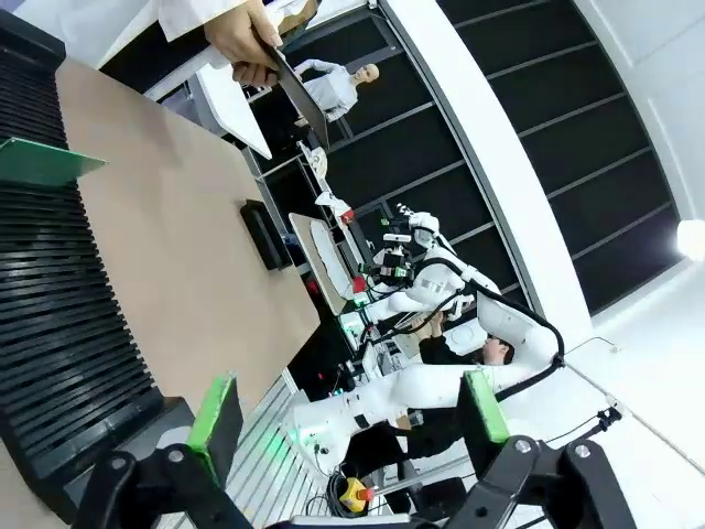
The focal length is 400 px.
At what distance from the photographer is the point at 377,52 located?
14.874 feet

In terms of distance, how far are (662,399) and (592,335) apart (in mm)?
1954

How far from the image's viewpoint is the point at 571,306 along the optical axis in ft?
15.440

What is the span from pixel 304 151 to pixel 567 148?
3.459m

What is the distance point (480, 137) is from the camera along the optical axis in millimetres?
4535

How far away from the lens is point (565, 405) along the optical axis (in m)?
3.730

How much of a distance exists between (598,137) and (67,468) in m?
5.969

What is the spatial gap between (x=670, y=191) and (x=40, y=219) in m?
6.643

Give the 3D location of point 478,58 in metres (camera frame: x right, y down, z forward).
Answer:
(1.656, -2.770, 4.555)

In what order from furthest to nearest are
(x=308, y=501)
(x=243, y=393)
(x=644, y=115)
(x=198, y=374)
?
(x=644, y=115) → (x=308, y=501) → (x=243, y=393) → (x=198, y=374)

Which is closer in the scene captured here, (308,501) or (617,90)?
(308,501)

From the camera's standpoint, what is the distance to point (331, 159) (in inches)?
198.56

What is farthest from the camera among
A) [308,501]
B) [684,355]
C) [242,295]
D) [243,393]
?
[684,355]

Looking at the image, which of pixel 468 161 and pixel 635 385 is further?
pixel 468 161

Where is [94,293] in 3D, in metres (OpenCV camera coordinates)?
(-0.241, 0.022, 0.319)

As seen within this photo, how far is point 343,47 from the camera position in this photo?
4563 mm

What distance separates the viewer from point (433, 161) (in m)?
4.924

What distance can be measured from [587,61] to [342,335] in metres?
5.239

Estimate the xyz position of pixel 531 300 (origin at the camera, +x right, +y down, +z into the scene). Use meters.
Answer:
(2.370, 0.395, 4.917)

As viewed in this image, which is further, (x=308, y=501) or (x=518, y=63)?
(x=518, y=63)

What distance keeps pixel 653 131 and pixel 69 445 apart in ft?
21.044

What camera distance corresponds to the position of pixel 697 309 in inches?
139.28

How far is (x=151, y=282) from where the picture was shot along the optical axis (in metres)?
0.458
